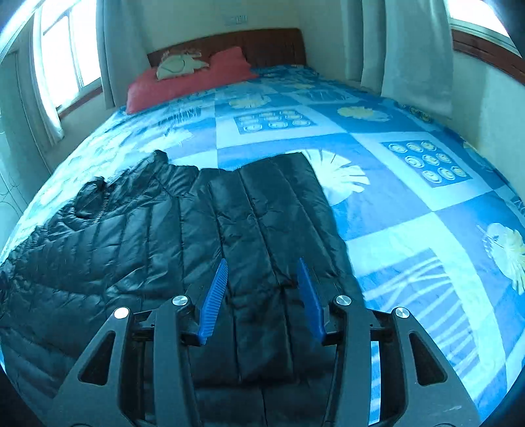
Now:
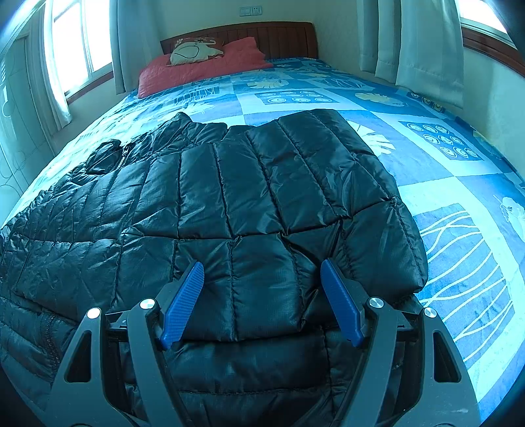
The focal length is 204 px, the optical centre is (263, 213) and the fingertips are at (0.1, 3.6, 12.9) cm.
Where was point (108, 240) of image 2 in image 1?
[96, 296]
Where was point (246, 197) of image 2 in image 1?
[200, 261]
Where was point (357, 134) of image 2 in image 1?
[318, 180]
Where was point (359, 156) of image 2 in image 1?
[313, 213]
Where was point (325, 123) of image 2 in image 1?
[285, 173]
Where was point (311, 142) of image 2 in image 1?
[267, 198]
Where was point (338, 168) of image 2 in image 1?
[287, 230]
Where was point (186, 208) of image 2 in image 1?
[152, 270]
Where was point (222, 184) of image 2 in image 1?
[182, 247]
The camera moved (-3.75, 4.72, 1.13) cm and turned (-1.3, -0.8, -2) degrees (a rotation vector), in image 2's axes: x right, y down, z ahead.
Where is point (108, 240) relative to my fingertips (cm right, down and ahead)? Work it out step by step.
In image 1: (96, 296)
Lens distortion: too large to triangulate
Depth by eye ≈ 13.1 cm
Right of the camera ≈ -12.9 cm
Down from the camera ≈ 2.2 cm
From the fingertips = (right, down, depth) − fingertips = (-12.9, 2.2, 13.1) − (0.1, 3.6, 12.9) = (-13.0, -1.4, 0.2) cm
Between the fingers? no
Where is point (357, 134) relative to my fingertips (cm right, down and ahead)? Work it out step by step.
In image 1: (318, 180)
Lens distortion: too large to triangulate
Depth by eye ≈ 17.3 cm
Right of the camera ≈ 9.1 cm
Down from the camera ≈ -7.7 cm
From the fingertips = (right, down, depth) − fingertips = (9.1, -7.7, 17.3) − (0.1, 3.6, 12.9) = (9.0, -11.3, 4.4) cm
Between the fingers? no
